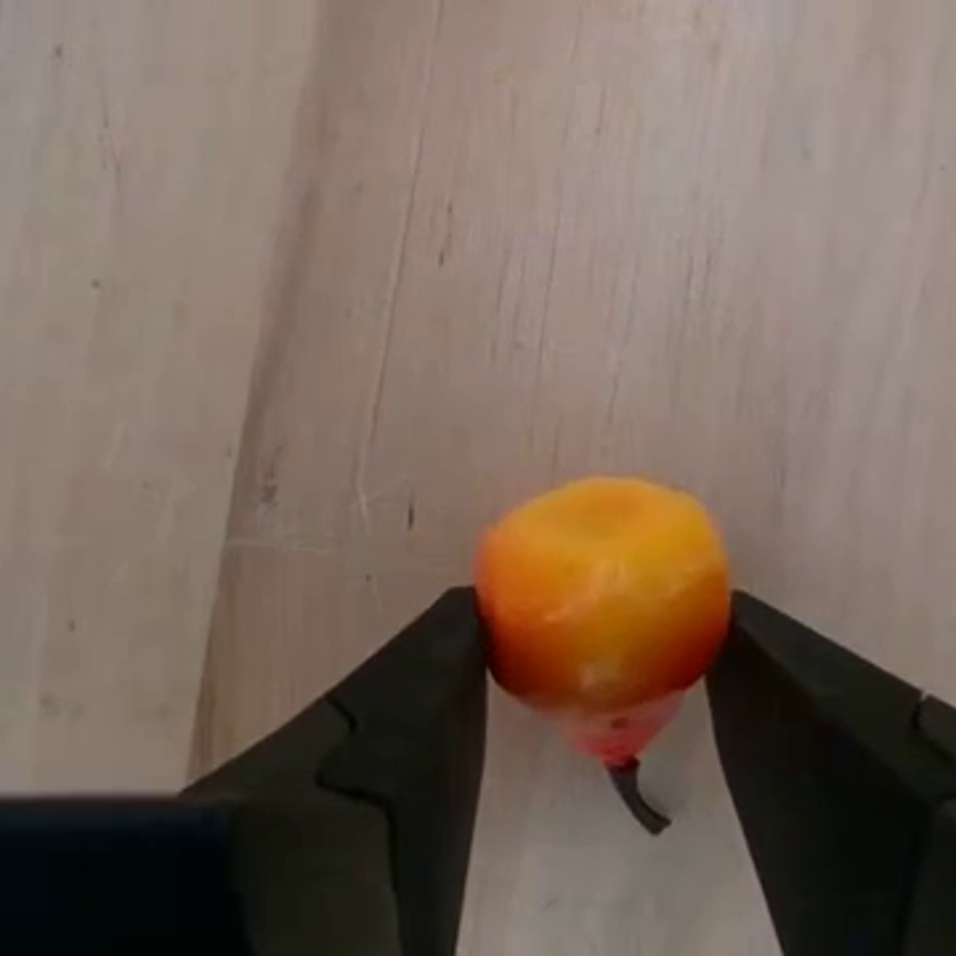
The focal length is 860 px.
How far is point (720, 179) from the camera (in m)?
0.12
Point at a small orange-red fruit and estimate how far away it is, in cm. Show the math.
Pixel: (601, 596)
Edge pixels: (479, 602), (704, 673)
Span in pixels = √((704 - 479)² + (673 - 602)²) = 236 px
True span ≈ 2.6 cm
Depth = focal length · true span / span in pixels = 860 · 2.6 / 236 = 9.5 cm
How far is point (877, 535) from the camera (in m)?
0.12
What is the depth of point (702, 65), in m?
0.12
